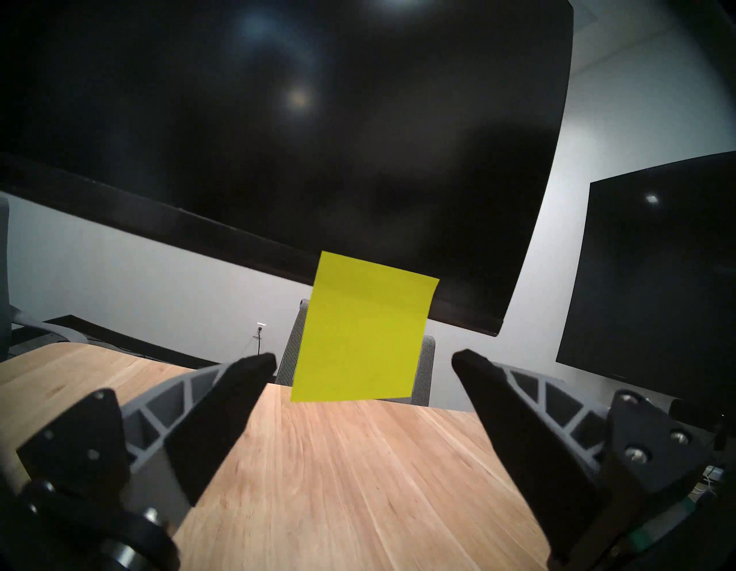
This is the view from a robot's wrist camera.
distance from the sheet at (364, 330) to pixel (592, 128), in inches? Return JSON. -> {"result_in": 86.5}
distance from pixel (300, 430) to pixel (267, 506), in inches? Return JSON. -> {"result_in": 7.0}
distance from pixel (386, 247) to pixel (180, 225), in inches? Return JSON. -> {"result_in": 3.7}
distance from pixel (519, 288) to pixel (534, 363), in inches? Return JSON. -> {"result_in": 20.0}
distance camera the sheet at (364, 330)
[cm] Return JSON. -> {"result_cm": 14.9}
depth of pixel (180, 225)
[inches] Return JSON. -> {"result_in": 3.9}
